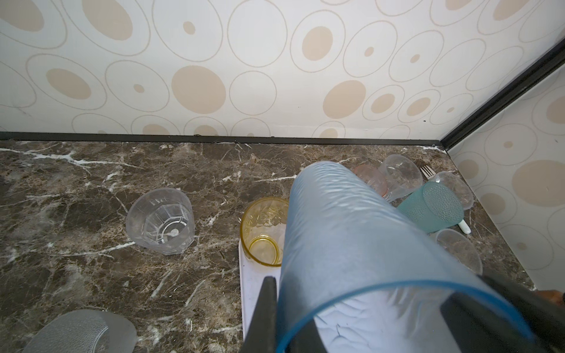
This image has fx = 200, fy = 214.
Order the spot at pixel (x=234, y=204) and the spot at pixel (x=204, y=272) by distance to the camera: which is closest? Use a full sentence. Of the spot at pixel (x=204, y=272) and the spot at pixel (x=234, y=204), the one nearer the lens is the spot at pixel (x=204, y=272).
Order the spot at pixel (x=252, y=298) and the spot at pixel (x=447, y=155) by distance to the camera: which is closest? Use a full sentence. Of the spot at pixel (x=447, y=155) and the spot at pixel (x=252, y=298), the one nearer the lens is the spot at pixel (x=252, y=298).
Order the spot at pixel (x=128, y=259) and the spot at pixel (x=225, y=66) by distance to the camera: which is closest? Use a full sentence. Of the spot at pixel (x=225, y=66) and the spot at pixel (x=128, y=259), the one nearer the lens is the spot at pixel (x=128, y=259).
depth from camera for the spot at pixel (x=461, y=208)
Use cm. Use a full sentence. The camera sees the spot at pixel (x=461, y=208) at a depth of 36.1 cm.
